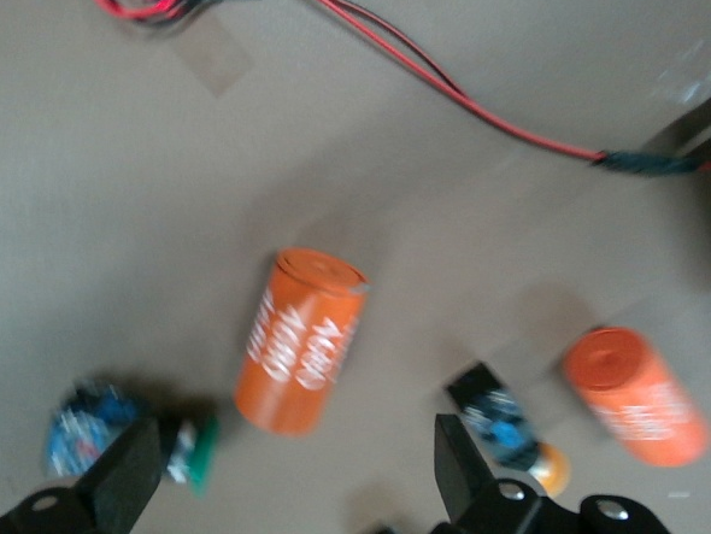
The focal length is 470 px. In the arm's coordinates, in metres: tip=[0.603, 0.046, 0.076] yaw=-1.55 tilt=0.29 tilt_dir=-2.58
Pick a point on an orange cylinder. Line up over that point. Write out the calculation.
Orange cylinder: pixel (301, 341)
Spot straight below the gripper: (289, 352)
Error right in the picture ≈ 0.006 m
Error up in the picture ≈ 0.005 m
Picture right, in the arm's axes = (cos(yaw), sin(yaw)) = (cos(-1.55), sin(-1.55)) = (0.021, -1.000)
Picture up, in the arm's axes = (-sin(yaw), cos(yaw)) = (1.000, 0.021)
Move = error right * picture right + error up * picture up = 0.006 * (0.021, -1.000) + 0.005 * (1.000, 0.021) = (0.005, -0.006) m
Goal = tip + move = (0.603, 0.046) + (0.005, -0.006) = (0.608, 0.040) m
Length of the move = sqrt(0.005^2 + (-0.006)^2) = 0.008 m
Lined up before moving (within 0.02 m)? 0.008 < 0.02, so yes
